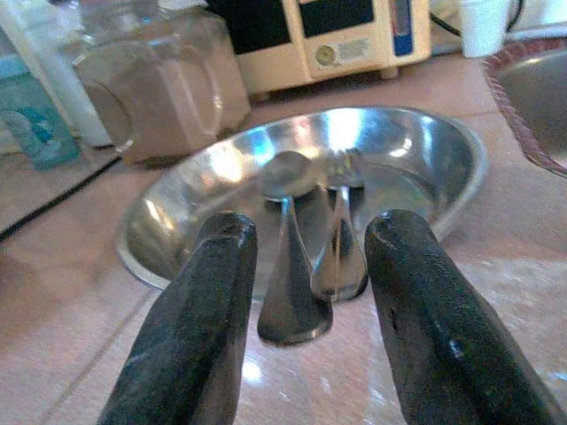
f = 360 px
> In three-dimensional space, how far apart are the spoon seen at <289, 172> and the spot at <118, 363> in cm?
13.9 centimetres
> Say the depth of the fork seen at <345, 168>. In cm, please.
22.7 centimetres
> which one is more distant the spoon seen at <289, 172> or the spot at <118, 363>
The spoon seen at <289, 172>
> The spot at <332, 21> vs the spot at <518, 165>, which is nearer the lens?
The spot at <518, 165>
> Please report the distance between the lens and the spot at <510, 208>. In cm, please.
17.0 centimetres
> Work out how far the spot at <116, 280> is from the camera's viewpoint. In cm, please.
20.4 centimetres
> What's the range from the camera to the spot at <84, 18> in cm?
27.8 centimetres
